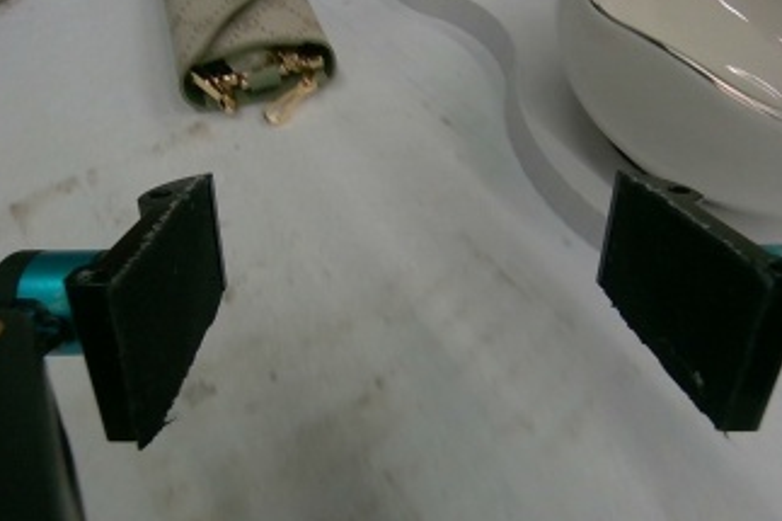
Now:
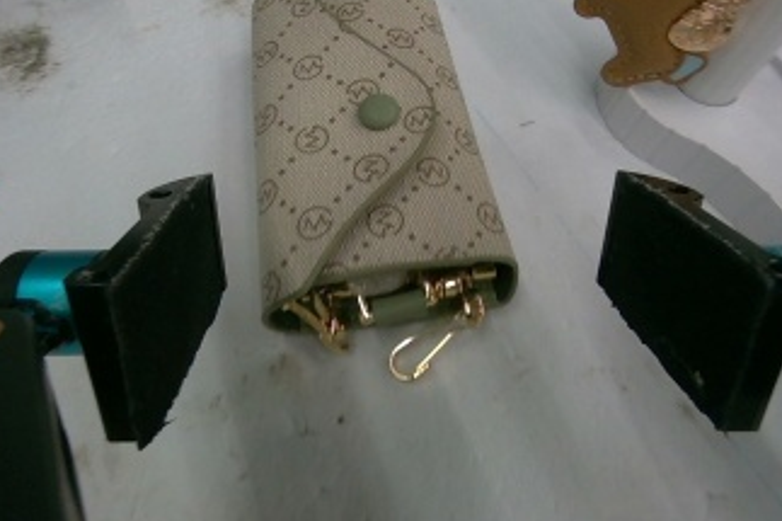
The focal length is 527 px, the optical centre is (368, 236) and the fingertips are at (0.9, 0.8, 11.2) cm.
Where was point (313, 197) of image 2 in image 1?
[202, 15]
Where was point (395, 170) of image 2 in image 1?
out of view
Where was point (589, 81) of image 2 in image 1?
out of view
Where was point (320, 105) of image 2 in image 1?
out of view
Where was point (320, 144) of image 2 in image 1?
out of view
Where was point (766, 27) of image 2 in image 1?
out of view
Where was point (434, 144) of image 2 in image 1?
out of view
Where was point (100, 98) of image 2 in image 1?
[54, 13]
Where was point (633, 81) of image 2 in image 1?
out of view
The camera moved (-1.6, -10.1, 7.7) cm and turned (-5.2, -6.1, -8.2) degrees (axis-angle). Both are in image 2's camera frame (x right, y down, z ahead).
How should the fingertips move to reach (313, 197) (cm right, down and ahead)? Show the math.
Same point in image 1: (202, 15)
Lens distortion: small
Without the rotation = (202, 15) rotated by (5.2, 6.1, 8.2) degrees = (293, -55)
Shift in y = -55 - 197 = -252 px
Pixels from centre = -55 - 236 = -291 px
Depth = (focal length * move down - pixels from centre * move ahead) / shift = (527 * (-10.1) - (-291) * 7.7) / (-252) = (-5322.7 - (-2240.7)) / (-252) = -3082 / (-252) = 12.2 cm
Right of the camera = (x - centre x) * depth / focal length = (313 - 368) * 12.2 / 527 = -1.3 cm
Down from the camera = (y - centre y) * depth / focal length = (197 - 236) * 12.2 / 527 = -0.9 cm
From the fingertips = (right, down, depth) - fingertips = (-1.3, -0.9, 12.2) - (0.9, 0.8, 11.2) = (-2.2, -1.7, 1.0) cm
Would the fingertips close on that exact spot? maybe
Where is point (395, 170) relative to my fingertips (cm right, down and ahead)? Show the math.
Same point in image 1: out of view, so can't triangulate
Estimated depth ≈ 12.1 cm
Right of the camera = (x - centre x) * depth / focal length = (395 - 368) * 12.1 / 527 = 0.6 cm
Down from the camera = (y - centre y) * depth / focal length = (170 - 236) * 12.1 / 527 = -1.5 cm
From the fingertips = (right, down, depth) - fingertips = (0.6, -1.5, 12.1) - (0.9, 0.8, 11.2) = (-0.3, -2.3, 0.9) cm
Would the fingertips close on that exact spot? no
